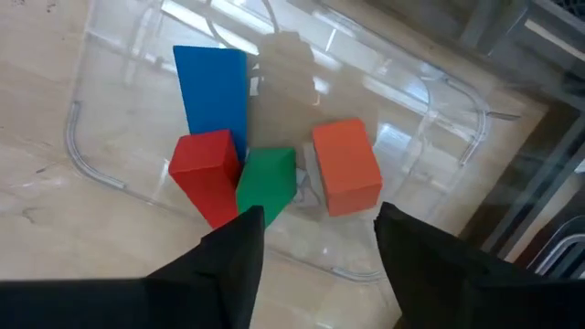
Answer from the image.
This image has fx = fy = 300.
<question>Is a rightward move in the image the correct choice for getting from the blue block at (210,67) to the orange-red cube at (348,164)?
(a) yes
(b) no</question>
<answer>(a)</answer>
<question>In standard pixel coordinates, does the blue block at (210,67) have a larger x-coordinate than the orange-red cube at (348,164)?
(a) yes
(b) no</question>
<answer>(b)</answer>
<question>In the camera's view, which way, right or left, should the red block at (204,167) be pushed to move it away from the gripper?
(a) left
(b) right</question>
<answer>(a)</answer>
